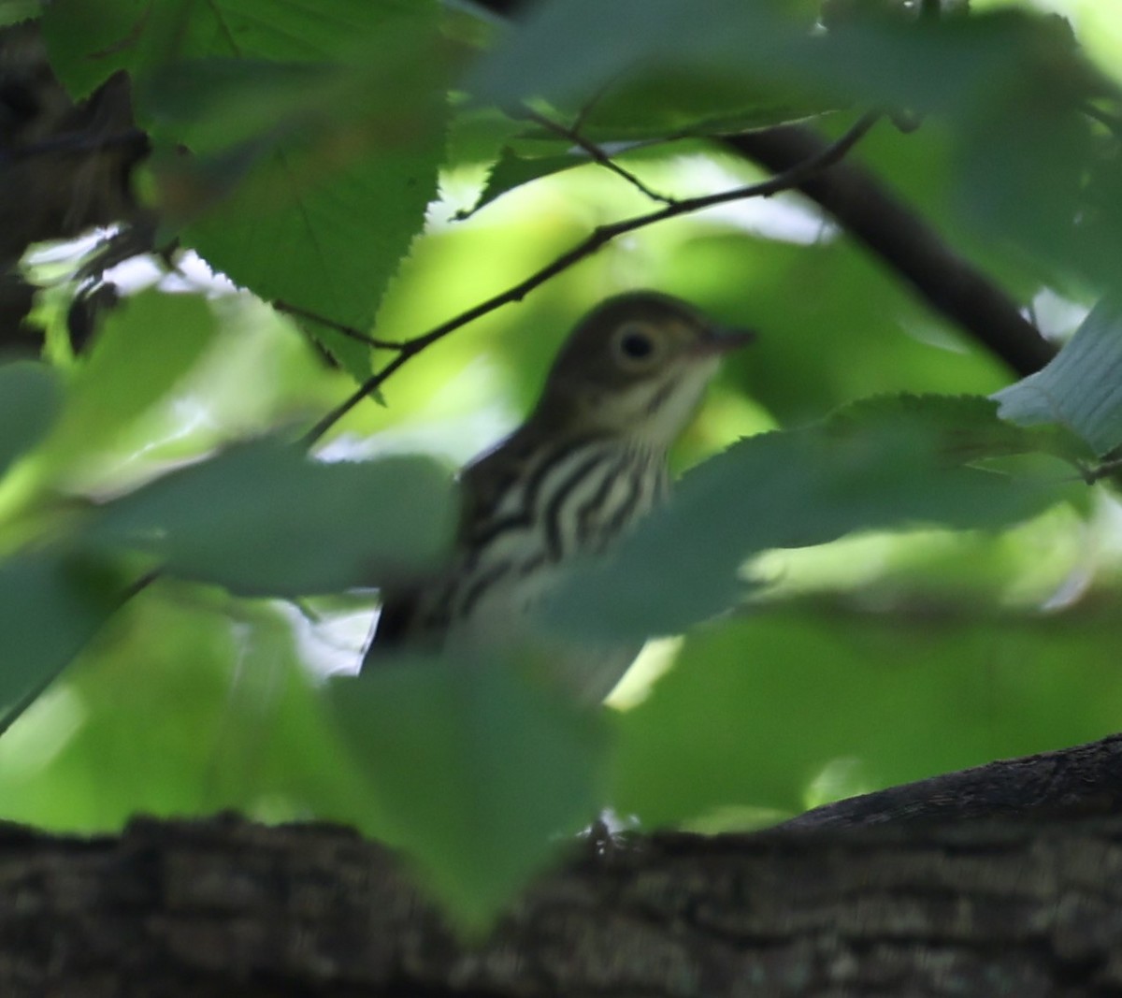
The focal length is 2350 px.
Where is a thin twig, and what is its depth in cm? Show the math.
Location: (585, 252)
Opposite edges: (303, 441), (877, 117)
Size in pixels = sqrt((877 - 303)^2 + (441 - 117)^2) = 659 px
True size: about 9.6 cm
Distance = focal length * true size / size in pixels = 2350 * 9.6 / 659 = 34.2 cm
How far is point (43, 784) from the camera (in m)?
0.453
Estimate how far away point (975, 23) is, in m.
0.206
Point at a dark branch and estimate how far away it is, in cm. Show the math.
Location: (903, 245)
Opposite edges: (751, 133), (1047, 362)
Size in pixels = sqrt((1047 - 751)^2 + (362 - 133)^2) = 374 px
True size: about 7.3 cm
Distance = focal length * true size / size in pixels = 2350 * 7.3 / 374 = 45.9 cm
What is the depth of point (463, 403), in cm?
49.6
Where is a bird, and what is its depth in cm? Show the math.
Location: (565, 489)
Opposite edges: (456, 655), (685, 304)
Size in pixels = sqrt((685 - 456)^2 + (655 - 304)^2) = 419 px
True size: about 7.6 cm
Distance = focal length * true size / size in pixels = 2350 * 7.6 / 419 = 42.6 cm
